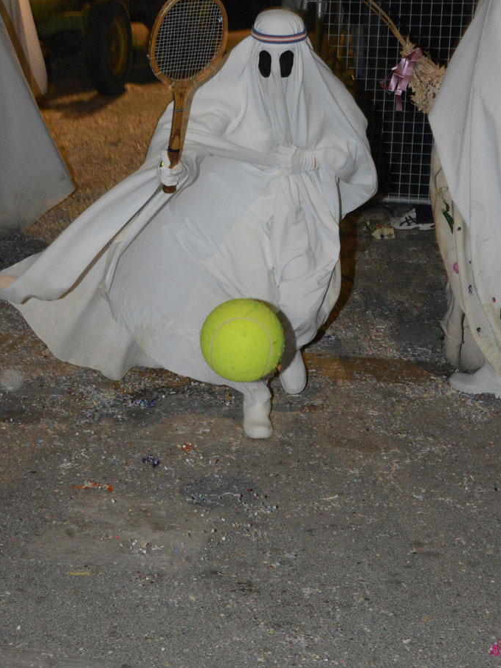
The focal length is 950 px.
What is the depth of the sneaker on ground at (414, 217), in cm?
692.6
